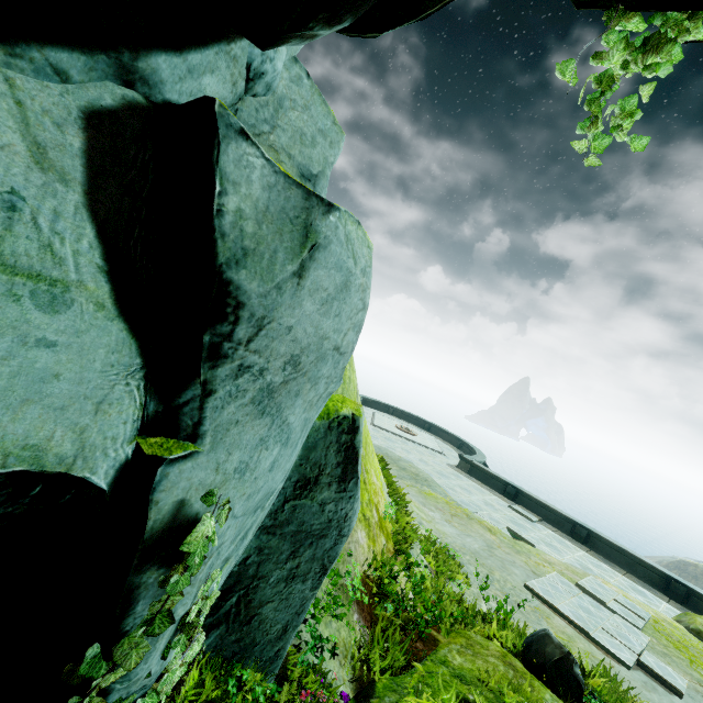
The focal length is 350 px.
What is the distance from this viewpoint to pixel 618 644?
8320mm

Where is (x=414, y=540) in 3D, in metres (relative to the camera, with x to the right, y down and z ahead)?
(1.36, 4.09, 7.59)

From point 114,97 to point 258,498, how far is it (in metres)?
2.68

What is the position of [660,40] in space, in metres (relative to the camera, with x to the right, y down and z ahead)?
(1.96, -1.97, 2.22)

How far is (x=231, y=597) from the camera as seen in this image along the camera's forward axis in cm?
326

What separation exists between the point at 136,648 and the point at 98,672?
0.63 ft

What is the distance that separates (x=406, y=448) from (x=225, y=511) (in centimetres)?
2172

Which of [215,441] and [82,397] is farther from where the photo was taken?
[215,441]

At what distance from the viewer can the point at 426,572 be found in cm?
749

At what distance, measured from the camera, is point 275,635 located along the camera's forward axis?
11.6 feet

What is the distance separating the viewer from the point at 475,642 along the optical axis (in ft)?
15.9

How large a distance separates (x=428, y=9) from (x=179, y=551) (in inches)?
135

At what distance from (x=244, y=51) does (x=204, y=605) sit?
147 inches

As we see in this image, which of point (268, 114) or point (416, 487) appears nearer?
point (268, 114)

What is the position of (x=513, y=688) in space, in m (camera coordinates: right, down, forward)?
(1.78, 3.70, 3.86)

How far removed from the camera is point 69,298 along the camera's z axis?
5.25 feet

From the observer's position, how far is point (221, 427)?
217 centimetres

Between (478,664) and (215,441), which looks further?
(478,664)

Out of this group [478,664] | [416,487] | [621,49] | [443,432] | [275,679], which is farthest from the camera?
[443,432]

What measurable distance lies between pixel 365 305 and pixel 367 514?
14.7 ft

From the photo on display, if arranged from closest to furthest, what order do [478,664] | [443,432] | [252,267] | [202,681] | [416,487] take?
[252,267] < [202,681] < [478,664] < [416,487] < [443,432]

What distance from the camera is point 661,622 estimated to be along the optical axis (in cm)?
1069

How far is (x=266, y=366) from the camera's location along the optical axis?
2.33 metres
